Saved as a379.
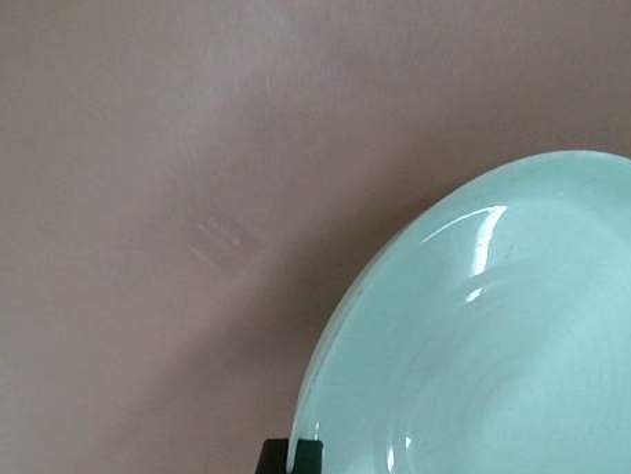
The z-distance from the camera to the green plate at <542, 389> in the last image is 174 millimetres.
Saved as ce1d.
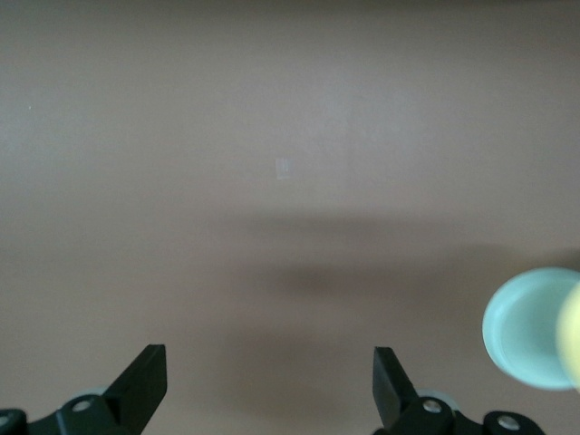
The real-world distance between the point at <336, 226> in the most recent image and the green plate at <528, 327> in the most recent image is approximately 307 millimetres.
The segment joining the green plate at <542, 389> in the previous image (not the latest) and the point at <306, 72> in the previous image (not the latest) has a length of 151 millimetres.
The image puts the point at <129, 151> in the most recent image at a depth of 541 millimetres.
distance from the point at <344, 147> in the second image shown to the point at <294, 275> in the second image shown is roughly 207 millimetres
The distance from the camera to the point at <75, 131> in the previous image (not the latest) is 230 millimetres.
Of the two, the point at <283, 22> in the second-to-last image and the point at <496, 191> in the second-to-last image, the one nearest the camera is the point at <496, 191> in the second-to-last image.
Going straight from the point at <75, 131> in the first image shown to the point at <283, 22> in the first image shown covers 99 millimetres.
